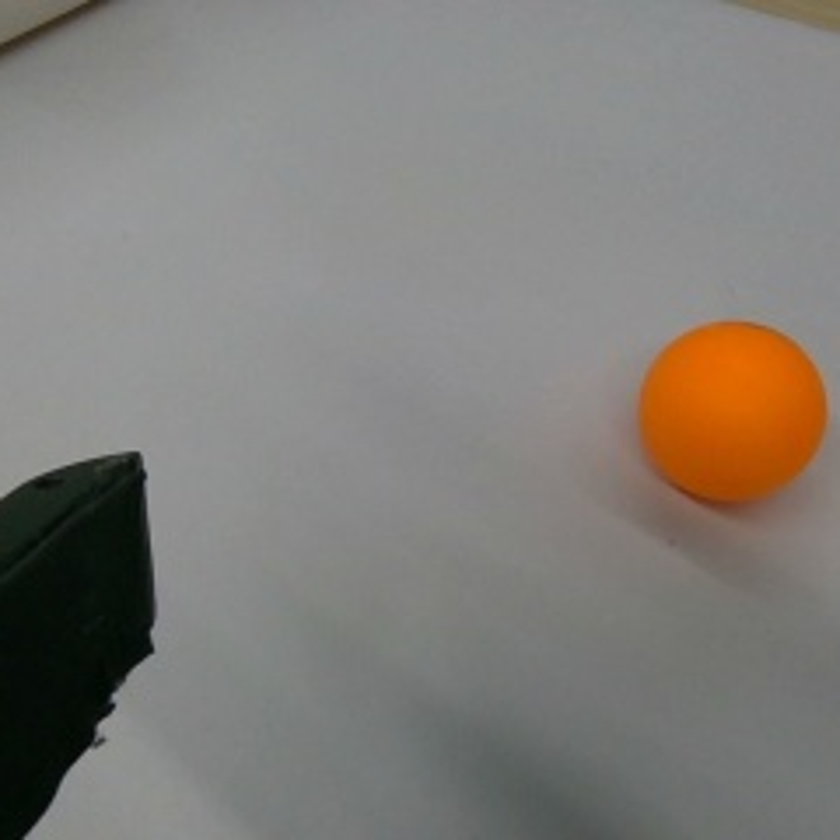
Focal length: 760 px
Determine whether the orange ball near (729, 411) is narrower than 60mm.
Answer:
yes
